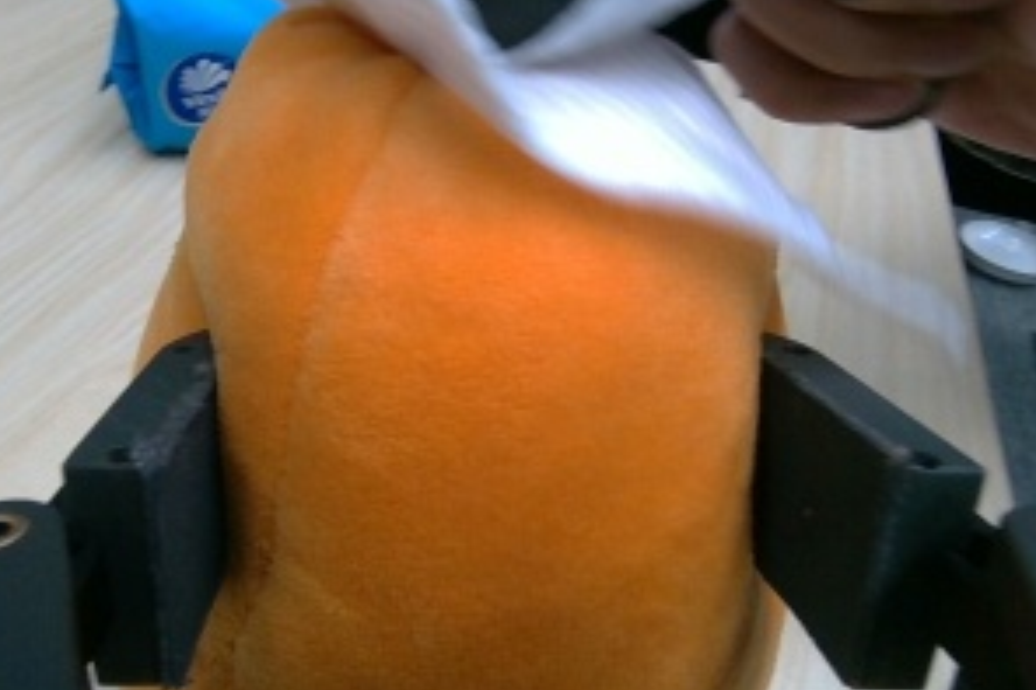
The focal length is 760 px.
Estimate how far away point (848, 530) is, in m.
0.072
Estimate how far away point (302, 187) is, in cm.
7.6
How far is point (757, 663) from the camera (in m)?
0.091
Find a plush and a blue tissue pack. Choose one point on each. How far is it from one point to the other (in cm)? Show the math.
Plush: pixel (488, 330), depth ~ 7.0 cm
Blue tissue pack: pixel (194, 1), depth ~ 28.3 cm
Difference across the image ~ 15.0 cm
Depth difference = 28.3 - 7.0 = 21.3 cm
Distance = sqrt(difference across the image**2 + depth difference**2) = sqrt(15.0**2 + 21.3**2) = 26.1 cm
